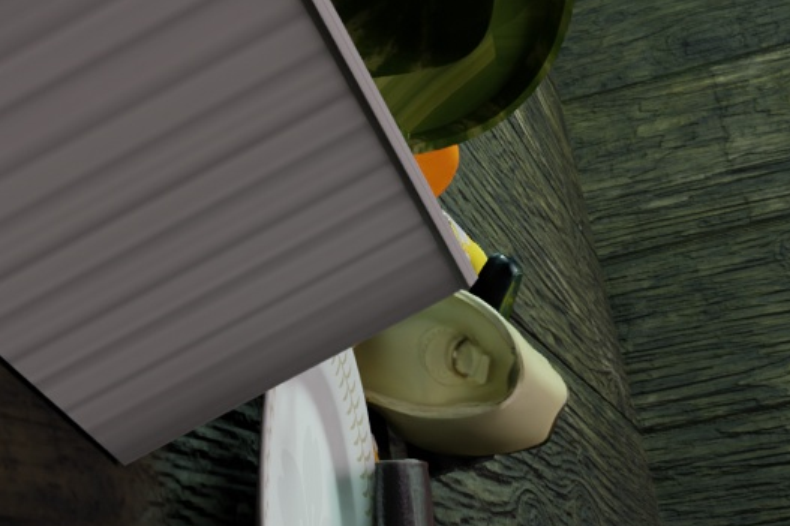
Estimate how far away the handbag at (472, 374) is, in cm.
79.7
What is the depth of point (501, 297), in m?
0.874
